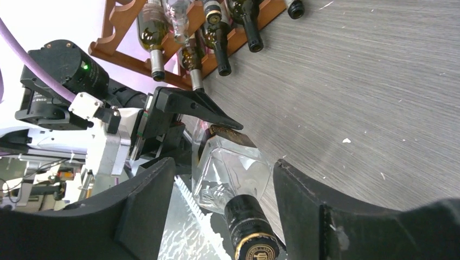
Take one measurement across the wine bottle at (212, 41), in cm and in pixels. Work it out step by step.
Actual size ~ 5.7 cm
Edge pixels: (204, 41), (227, 41)
Apparent size = 227 - 204 = 23 px
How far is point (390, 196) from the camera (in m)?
0.286
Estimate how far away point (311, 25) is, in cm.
41.9
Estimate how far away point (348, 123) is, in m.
0.339
